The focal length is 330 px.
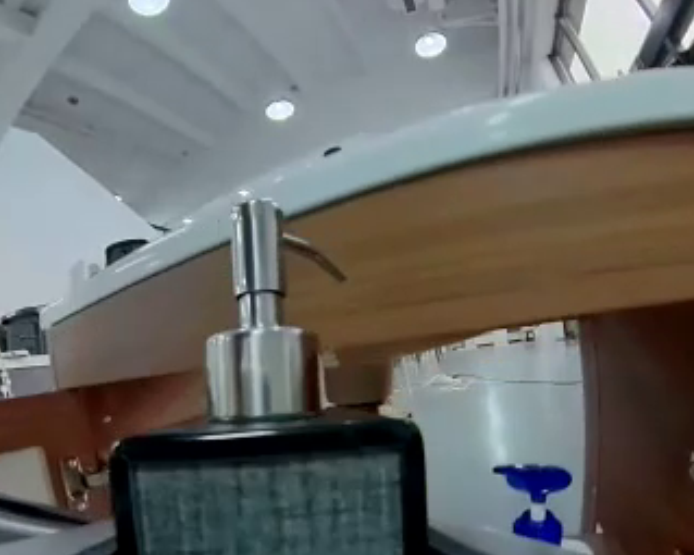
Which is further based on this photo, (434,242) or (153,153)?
(153,153)

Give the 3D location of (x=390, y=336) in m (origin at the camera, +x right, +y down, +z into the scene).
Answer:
(0.020, 0.026, 0.146)

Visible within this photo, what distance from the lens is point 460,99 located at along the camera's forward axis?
6.410 meters

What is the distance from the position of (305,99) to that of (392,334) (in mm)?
7353

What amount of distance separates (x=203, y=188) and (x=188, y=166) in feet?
2.449

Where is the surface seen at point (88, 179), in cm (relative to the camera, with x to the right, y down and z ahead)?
(-334.6, -149.7, 362.6)

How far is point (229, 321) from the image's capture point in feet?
0.572

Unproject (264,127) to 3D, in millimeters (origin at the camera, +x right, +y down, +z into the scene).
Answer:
(-1662, -3275, 6860)

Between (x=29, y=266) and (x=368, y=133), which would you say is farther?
(x=368, y=133)

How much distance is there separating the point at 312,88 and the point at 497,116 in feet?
23.685

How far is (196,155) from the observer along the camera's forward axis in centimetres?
705.4

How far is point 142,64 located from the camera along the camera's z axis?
4903mm

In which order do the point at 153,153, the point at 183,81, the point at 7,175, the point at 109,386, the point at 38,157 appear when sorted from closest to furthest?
1. the point at 109,386
2. the point at 7,175
3. the point at 38,157
4. the point at 183,81
5. the point at 153,153

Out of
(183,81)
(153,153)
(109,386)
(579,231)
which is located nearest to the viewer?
(579,231)

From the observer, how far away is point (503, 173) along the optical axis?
0.447 feet

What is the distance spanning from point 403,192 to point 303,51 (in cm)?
690.5

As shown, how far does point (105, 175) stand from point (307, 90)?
4885 mm

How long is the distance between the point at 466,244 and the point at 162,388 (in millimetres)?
415

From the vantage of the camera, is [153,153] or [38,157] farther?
[153,153]

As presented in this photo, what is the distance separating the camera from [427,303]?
14.1 cm

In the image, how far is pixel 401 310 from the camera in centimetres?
14.5

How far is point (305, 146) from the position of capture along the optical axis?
7.406m

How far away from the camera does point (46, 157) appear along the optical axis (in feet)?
9.878
